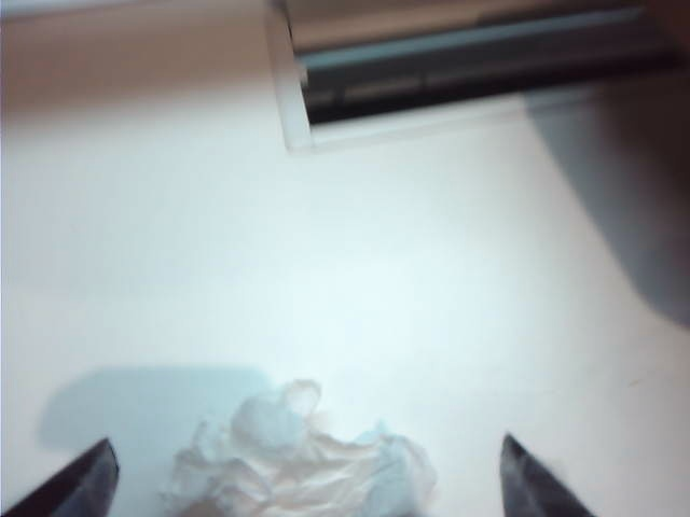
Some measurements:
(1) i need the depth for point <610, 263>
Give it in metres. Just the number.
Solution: 0.217
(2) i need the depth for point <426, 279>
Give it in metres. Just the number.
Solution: 0.215
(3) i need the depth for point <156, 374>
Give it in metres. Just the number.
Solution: 0.196
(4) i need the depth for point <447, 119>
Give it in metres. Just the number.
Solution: 0.265
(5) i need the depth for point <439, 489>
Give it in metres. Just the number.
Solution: 0.171
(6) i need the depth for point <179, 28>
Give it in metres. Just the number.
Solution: 0.314
